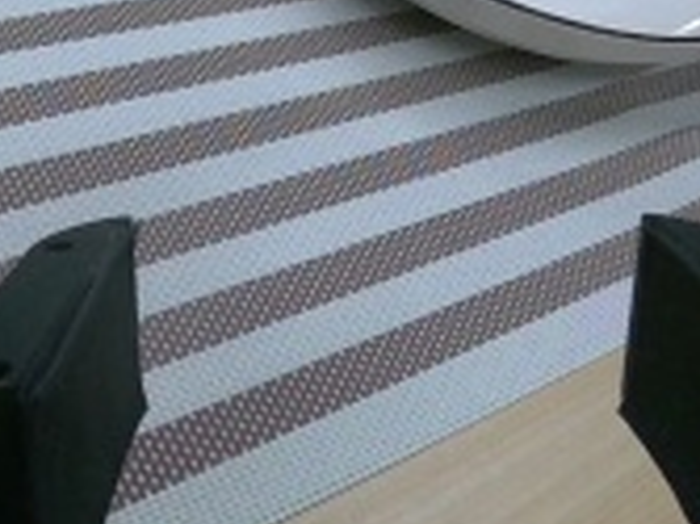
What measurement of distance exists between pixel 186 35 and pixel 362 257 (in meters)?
0.080

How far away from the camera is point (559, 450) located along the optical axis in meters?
0.197

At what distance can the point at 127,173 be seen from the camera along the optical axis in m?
0.205

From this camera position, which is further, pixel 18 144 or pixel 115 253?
pixel 18 144

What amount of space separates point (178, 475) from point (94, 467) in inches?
3.35

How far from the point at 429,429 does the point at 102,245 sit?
0.367 feet

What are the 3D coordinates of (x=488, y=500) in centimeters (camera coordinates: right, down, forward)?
(2.7, 4.8, 18.5)

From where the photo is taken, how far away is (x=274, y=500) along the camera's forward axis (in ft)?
0.562

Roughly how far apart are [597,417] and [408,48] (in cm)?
11.8

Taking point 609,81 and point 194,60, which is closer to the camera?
point 194,60

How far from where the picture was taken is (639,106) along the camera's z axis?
10.92 inches

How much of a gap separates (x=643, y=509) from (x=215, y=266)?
0.104 metres

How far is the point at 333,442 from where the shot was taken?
182 mm

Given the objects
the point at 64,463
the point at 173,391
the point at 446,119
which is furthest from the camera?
the point at 446,119

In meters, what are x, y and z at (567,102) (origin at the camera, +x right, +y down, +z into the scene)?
(0.064, -0.047, 0.268)

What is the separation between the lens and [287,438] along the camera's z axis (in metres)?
0.179

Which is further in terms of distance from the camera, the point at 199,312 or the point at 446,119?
the point at 446,119

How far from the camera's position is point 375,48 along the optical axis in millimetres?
257

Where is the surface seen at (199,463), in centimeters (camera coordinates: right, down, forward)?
(-2.8, 3.7, 17.1)

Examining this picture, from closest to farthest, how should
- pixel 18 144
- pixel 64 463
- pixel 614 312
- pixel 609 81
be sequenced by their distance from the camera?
pixel 64 463, pixel 18 144, pixel 614 312, pixel 609 81

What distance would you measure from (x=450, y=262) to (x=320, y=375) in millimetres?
47

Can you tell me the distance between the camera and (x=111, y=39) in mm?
229

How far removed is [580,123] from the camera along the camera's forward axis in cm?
26.5
